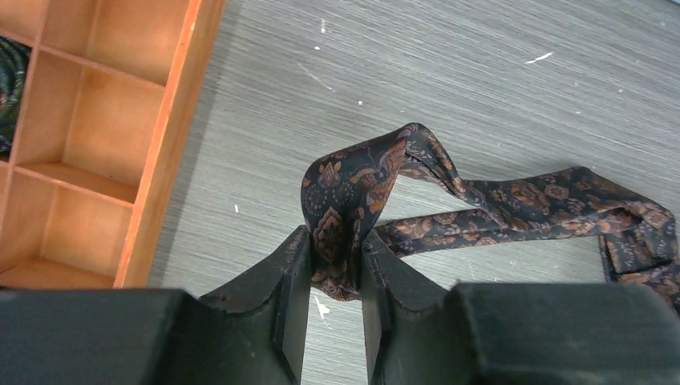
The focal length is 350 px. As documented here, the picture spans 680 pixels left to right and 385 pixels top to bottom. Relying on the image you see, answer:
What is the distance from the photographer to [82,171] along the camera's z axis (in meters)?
0.27

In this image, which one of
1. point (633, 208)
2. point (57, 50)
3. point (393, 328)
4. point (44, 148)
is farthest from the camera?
point (633, 208)

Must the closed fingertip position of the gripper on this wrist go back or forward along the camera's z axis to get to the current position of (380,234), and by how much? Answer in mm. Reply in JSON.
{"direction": "forward", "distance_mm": 155}

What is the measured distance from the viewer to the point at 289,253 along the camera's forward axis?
0.361 feet

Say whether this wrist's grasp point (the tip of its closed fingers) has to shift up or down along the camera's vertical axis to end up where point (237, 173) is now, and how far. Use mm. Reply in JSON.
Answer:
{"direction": "up", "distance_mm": 36}

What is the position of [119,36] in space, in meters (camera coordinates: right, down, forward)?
(-0.169, -0.121, 0.263)

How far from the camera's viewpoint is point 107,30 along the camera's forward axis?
10.28 inches

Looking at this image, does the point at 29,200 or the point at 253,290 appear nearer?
the point at 253,290

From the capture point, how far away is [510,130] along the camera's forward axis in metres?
0.30

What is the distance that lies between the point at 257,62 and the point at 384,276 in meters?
0.24

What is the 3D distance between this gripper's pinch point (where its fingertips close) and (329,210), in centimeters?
1.9

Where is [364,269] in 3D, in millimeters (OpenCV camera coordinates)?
(9, 26, 121)

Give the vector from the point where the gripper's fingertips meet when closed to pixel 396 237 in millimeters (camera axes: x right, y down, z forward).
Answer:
(52, 20, 155)

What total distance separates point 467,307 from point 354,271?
0.10 metres

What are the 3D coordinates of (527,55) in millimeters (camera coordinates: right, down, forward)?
(160, -119, 293)

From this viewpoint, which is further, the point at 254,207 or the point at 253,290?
the point at 254,207

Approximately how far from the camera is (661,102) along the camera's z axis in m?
0.31

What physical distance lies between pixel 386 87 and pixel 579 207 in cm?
18.9

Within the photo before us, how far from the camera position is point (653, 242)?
0.30m

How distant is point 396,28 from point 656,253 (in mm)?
299

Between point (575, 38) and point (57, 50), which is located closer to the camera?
point (57, 50)

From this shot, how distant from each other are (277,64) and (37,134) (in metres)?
0.18

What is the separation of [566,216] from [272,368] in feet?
0.97

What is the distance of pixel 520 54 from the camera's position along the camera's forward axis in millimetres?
292

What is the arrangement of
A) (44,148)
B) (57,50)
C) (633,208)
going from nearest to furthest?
(57,50)
(44,148)
(633,208)

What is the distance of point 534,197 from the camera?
296 mm

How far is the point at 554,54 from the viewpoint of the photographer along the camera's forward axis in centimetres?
29.5
